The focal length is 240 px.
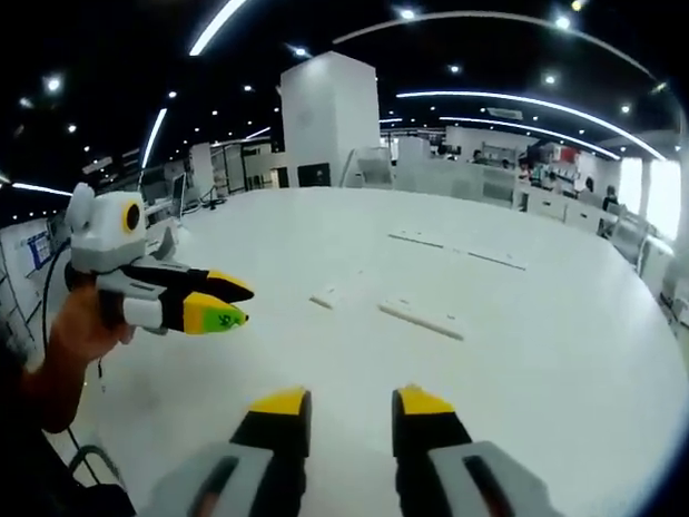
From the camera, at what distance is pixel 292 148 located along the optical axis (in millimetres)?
2922

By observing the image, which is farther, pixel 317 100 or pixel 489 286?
pixel 317 100

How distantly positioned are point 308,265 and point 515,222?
0.638m

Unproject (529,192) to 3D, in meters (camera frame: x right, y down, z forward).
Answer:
(1.699, -0.655, 1.625)

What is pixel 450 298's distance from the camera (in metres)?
0.269

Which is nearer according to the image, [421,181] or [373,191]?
[373,191]

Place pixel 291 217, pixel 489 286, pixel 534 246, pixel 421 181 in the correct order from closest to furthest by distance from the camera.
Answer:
pixel 489 286 → pixel 534 246 → pixel 291 217 → pixel 421 181

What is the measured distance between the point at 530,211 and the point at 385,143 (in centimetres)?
406.3

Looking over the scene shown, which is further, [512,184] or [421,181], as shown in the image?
[512,184]

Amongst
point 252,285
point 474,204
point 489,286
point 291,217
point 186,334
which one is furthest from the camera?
point 474,204

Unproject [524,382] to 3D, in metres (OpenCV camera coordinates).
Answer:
(0.159, 0.106, 0.139)

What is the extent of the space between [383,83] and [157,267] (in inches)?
197.91

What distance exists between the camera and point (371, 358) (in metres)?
0.196

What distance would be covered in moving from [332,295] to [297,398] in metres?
0.206

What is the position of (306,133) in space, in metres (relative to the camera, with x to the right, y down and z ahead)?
(-0.484, -1.610, 2.686)

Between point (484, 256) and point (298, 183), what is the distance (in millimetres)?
2891

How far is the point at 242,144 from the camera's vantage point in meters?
5.127

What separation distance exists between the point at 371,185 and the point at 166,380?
261.9 centimetres

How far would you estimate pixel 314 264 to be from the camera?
14.97 inches

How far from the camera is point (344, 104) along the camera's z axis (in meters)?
2.411

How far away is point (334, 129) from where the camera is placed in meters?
2.464

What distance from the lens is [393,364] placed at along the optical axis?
0.611 feet

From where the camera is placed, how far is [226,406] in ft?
0.487
